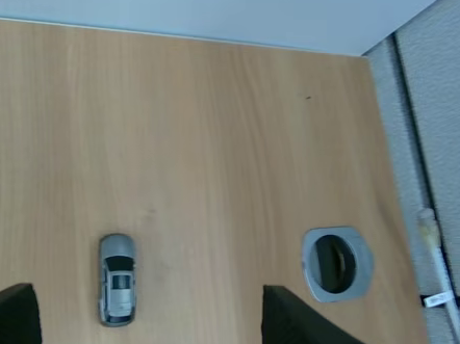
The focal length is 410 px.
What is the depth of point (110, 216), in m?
0.320
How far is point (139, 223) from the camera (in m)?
0.327
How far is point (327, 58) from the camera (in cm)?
43.5
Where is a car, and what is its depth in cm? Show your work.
Location: (116, 247)
Endpoints: (117, 234), (117, 325)
Size in pixels = 325 - 234 = 91 px
Physical size ≈ 6.6 cm
Depth = focal length * physical size / size in pixels = 410 * 6.6 / 91 = 29.7 cm
